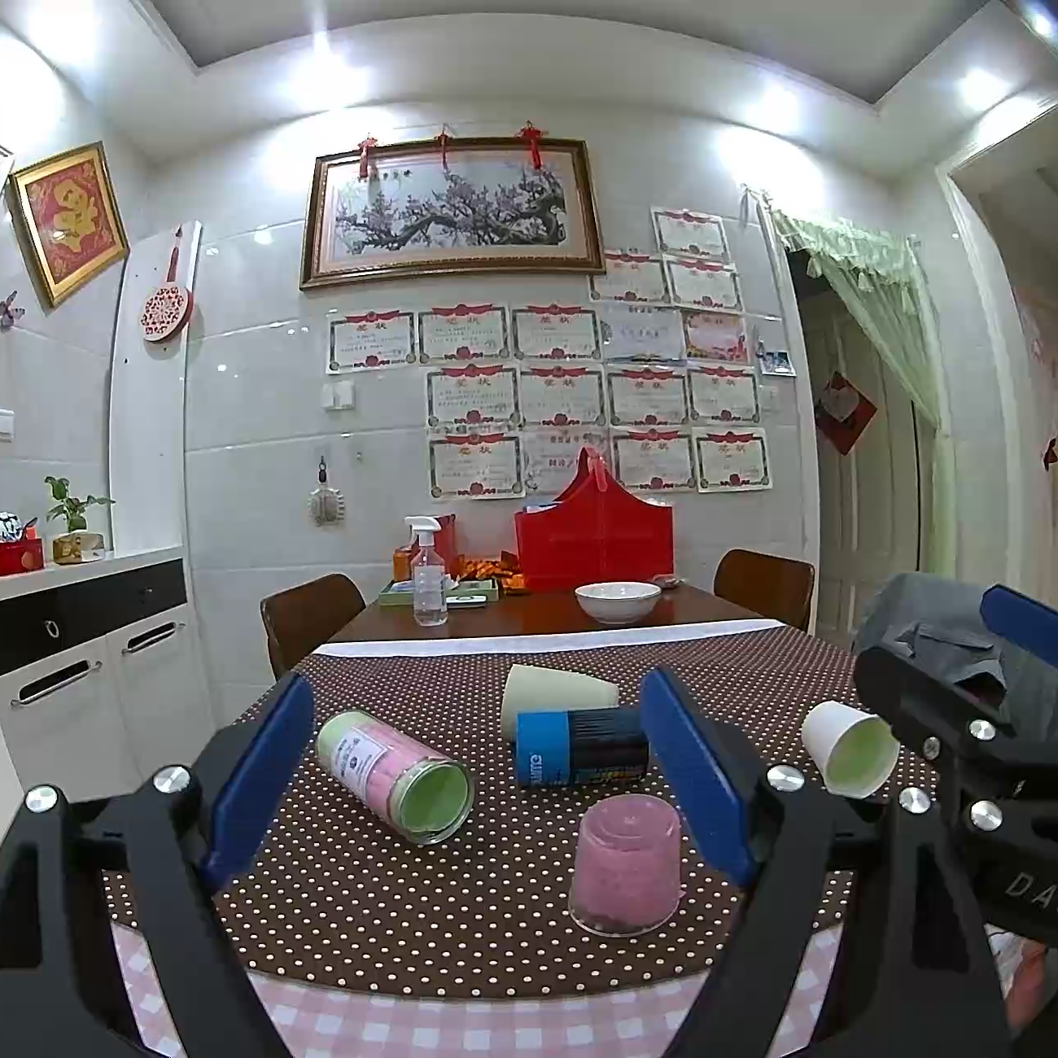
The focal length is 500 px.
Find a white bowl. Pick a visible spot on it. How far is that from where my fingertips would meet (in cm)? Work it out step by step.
Where the fingertips would meet: at (473, 675), depth ≈ 13.1 cm
White bowl: at (614, 601), depth ≈ 89.7 cm
Ahead = object depth - fingertip depth = 89.7 - 13.1 = 76.6 cm
Right of the fingertips ≈ 25.6 cm
Down from the fingertips ≈ 6.9 cm
Distance = √(ahead² + right² + down²) = √(76.6² + 25.6² + 6.9²) = 81.1 cm
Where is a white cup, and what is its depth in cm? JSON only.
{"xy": [853, 747], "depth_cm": 29.8}
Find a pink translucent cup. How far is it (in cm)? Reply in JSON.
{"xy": [627, 846], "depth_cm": 21.7}
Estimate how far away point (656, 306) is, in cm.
142.4
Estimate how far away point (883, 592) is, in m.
0.739
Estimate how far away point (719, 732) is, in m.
0.086
